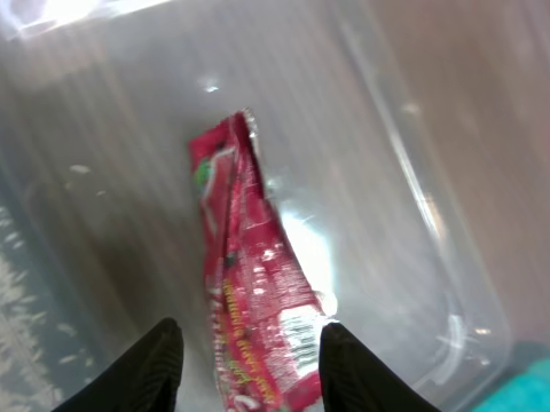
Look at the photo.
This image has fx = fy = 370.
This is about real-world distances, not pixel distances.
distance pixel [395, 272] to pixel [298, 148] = 8.7 centimetres
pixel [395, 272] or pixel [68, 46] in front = pixel [68, 46]
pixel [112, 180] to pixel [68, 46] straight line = 6.4 centimetres
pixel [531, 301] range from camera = 24.3 centimetres
